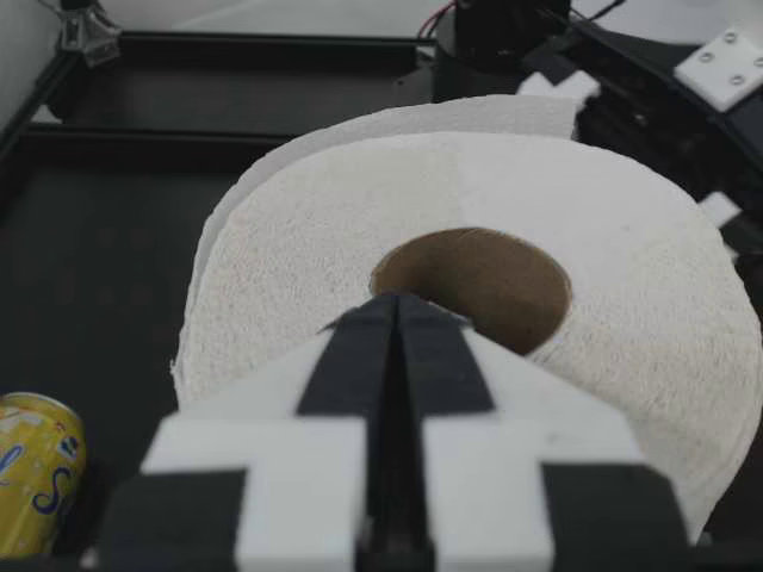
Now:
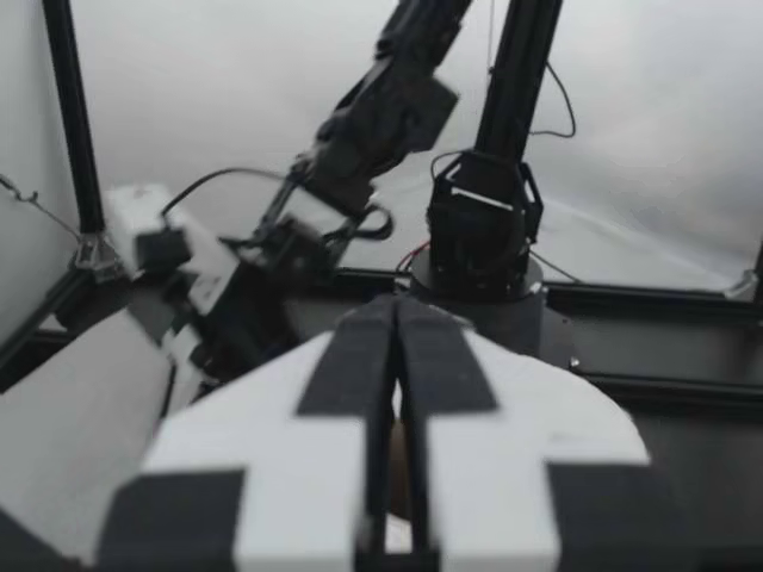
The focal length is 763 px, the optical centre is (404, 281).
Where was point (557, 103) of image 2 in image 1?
out of view
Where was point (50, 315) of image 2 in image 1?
[41, 106]
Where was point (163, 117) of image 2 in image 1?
out of view
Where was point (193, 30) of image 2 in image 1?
out of view
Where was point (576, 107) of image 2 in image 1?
out of view
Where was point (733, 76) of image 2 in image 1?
out of view
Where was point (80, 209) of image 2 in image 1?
out of view
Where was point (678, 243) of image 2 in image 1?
out of view
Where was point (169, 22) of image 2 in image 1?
out of view
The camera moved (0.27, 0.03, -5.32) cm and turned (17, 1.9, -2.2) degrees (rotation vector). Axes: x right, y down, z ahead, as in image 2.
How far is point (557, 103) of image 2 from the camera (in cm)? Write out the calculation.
Match in image 1: out of view, so can't triangulate
Depth by eye ≈ 75.8 cm
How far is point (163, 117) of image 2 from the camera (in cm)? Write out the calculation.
Match in image 1: out of view, so can't triangulate
Depth by eye ≈ 75.7 cm
